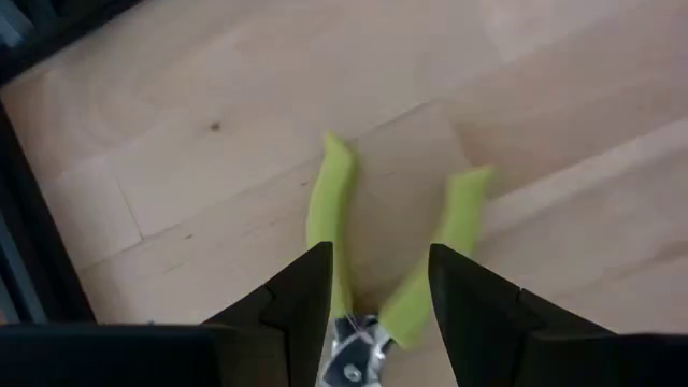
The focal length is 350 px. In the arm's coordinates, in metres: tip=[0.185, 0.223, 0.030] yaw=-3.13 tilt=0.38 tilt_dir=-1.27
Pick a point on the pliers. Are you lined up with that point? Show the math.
Pliers: pixel (334, 219)
Where the gripper would land: (382, 243)
Offset right in the picture ≈ -0.019 m
Offset up in the picture ≈ 0.010 m
Picture right, in the arm's axes = (cos(yaw), sin(yaw)) = (cos(-3.13), sin(-3.13)) = (-1.000, -0.012)
Picture up, in the arm's axes = (-sin(yaw), cos(yaw)) = (0.012, -1.000)
Move = offset right · picture right + offset up · picture up = -0.019 · (-1.000, -0.012) + 0.010 · (0.012, -1.000) = (0.019, -0.010) m
Target = tip + move = (0.185, 0.223) + (0.019, -0.010) = (0.204, 0.213) m
Length of the move = √(0.019² + (-0.010)²) = 0.021 m
Lined up (within 0.02 m)? 0.021 ≥ 0.02, so no
